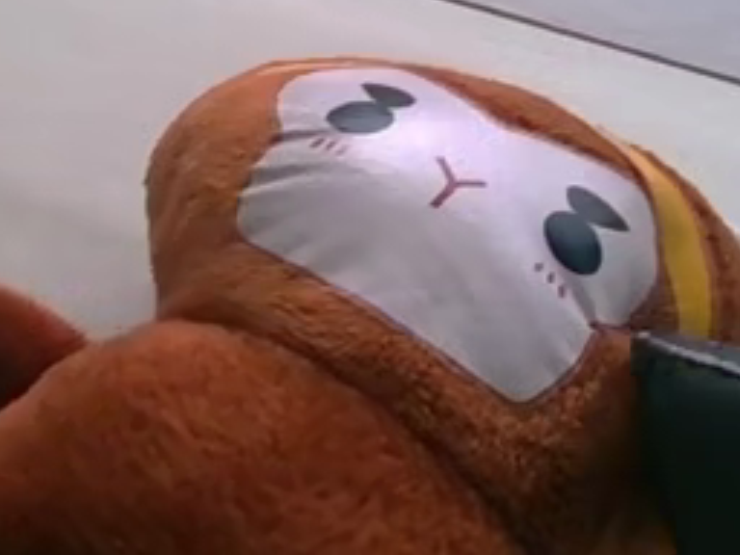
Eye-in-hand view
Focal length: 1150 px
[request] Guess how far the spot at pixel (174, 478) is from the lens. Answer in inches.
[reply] approx. 3.4 in
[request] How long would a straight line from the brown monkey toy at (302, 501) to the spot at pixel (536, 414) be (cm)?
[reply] approx. 2.3 cm
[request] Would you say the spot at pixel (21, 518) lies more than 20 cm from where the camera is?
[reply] no
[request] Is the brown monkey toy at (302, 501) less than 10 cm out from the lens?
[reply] yes
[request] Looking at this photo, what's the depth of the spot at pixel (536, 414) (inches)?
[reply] approx. 3.9 in
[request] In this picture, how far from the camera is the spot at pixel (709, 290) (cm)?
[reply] approx. 12.0 cm
